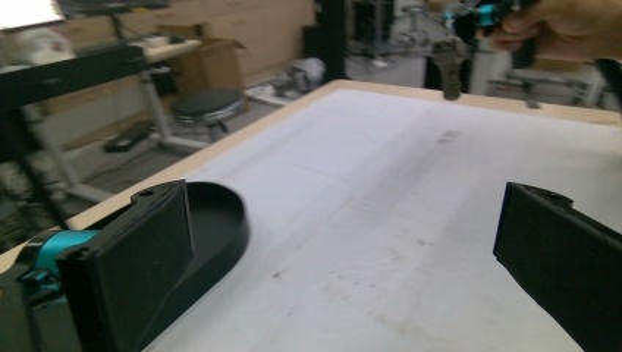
how about the surface at <588, 248>, is it farther than 26 mm from the camera Yep.
how about the surface at <232, 229>, is it farther than 200 mm from the camera Yep.
how about the surface at <236, 18>, is it farther than 5800 mm from the camera Nope.
how about the surface at <255, 97>, is it farther than 4000 mm from the camera Nope.
how about the surface at <602, 165>, is it farther than 700 mm from the camera Nope.
how about the surface at <298, 135>, is it farther than 300 mm from the camera Yep.
is the surface at <336, 329> closer than 110 mm to the camera Nope.
